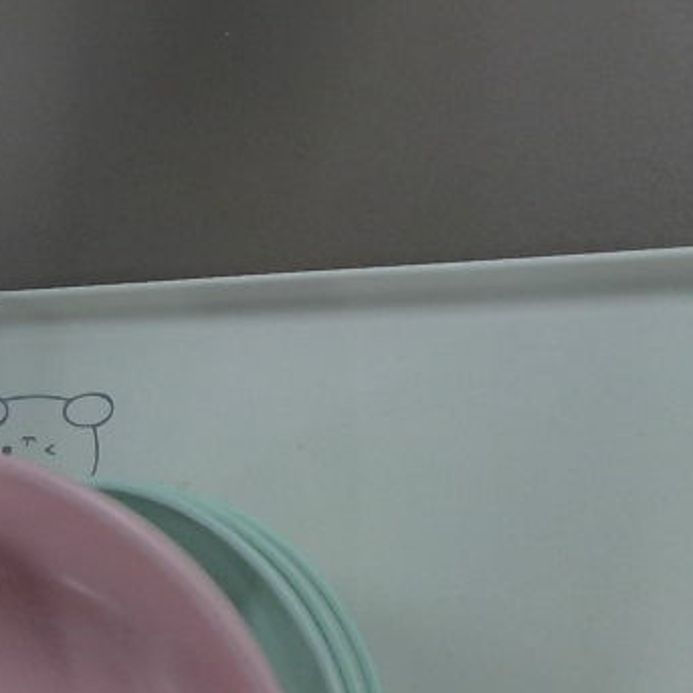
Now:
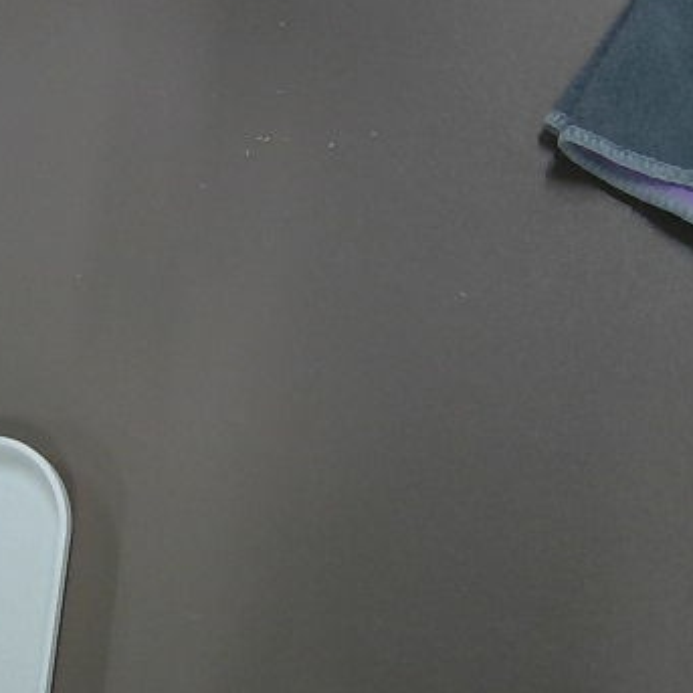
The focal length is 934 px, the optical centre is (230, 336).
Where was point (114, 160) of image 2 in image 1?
out of view
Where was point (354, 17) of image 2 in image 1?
out of view
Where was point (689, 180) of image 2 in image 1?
out of view
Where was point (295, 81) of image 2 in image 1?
out of view
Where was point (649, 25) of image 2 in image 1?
out of view
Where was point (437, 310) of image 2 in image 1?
out of view
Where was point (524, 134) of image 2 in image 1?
out of view
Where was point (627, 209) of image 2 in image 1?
out of view
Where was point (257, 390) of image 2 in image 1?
out of view
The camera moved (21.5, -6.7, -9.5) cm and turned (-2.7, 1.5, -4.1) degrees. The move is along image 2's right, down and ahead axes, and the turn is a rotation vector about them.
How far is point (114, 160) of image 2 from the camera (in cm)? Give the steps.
Match in image 1: out of view, so can't triangulate
Estimated depth ≈ 38.6 cm
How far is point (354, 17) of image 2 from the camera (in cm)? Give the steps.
Match in image 1: out of view, so can't triangulate
Estimated depth ≈ 36.9 cm
